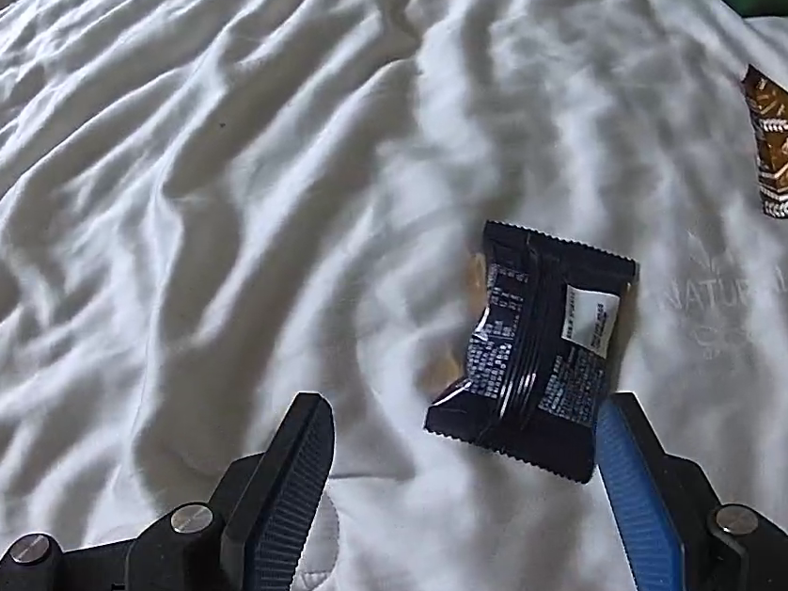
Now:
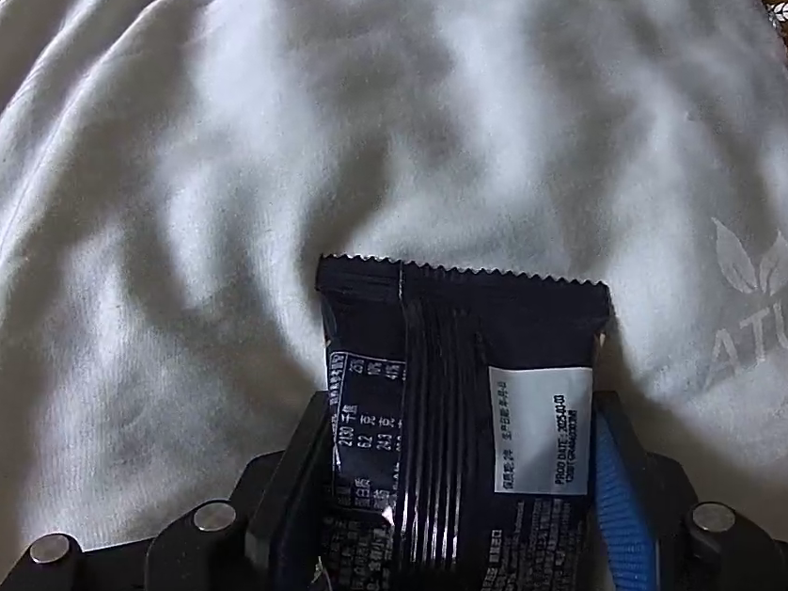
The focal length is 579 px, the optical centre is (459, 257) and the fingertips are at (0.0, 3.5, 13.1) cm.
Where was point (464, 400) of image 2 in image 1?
[553, 298]
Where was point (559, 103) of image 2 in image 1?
[610, 162]
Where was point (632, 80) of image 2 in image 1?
[653, 157]
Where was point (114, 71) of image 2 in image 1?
[368, 102]
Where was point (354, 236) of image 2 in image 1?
[504, 212]
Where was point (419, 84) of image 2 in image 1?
[540, 142]
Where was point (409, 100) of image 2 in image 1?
[534, 149]
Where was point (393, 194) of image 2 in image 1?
[524, 194]
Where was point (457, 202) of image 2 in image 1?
[556, 203]
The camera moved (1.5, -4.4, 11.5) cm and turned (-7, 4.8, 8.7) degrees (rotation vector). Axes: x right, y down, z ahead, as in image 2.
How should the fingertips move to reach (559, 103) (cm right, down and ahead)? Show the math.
Match in image 1: (610, 162)
Lens distortion: too large to triangulate
Estimated depth ≈ 13.0 cm
Right of the camera ≈ 2.3 cm
Down from the camera ≈ -3.6 cm
Offset = (right, down, depth) - fingertips = (2.3, -3.6, 13.0) - (0.0, 3.5, 13.1) = (2.3, -7.1, -0.1) cm
Would closing now pinch that exact spot? no
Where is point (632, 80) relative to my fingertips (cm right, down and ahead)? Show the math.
Match in image 1: (653, 157)
Lens distortion: too large to triangulate
Estimated depth ≈ 13.5 cm
Right of the camera ≈ 4.3 cm
Down from the camera ≈ -4.4 cm
Offset = (right, down, depth) - fingertips = (4.3, -4.4, 13.5) - (0.0, 3.5, 13.1) = (4.3, -7.9, 0.4) cm
Would closing now pinch that exact spot? no
